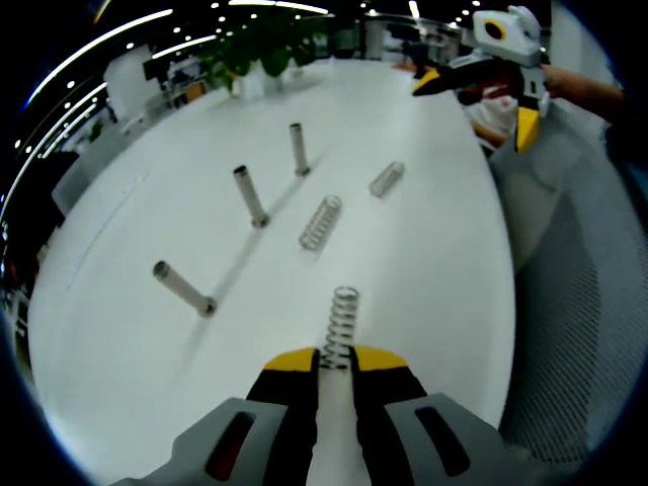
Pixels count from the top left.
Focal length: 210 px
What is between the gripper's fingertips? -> A metal coil spring
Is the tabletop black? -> No, it's white.
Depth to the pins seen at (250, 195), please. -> 15.5 centimeters
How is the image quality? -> The image is somewhat soft and blurry, with a bright table and dark corners.
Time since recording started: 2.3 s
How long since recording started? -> 2.3 s
